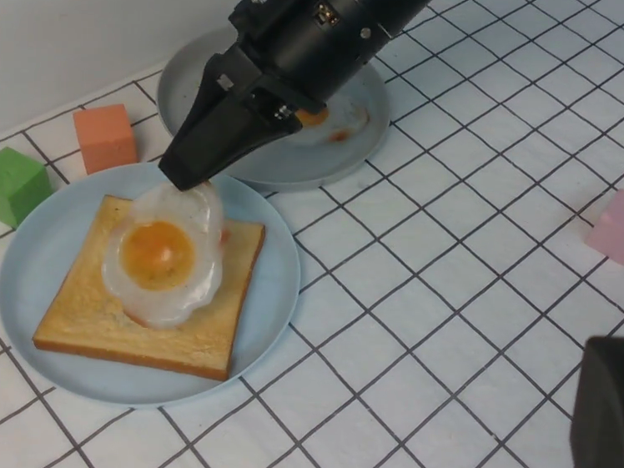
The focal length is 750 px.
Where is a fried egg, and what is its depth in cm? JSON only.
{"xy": [162, 268], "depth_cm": 44.9}
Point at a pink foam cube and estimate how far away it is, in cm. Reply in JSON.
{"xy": [618, 234], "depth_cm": 54.9}
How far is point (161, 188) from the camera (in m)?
0.461
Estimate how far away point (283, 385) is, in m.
0.469
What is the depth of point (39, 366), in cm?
44.7
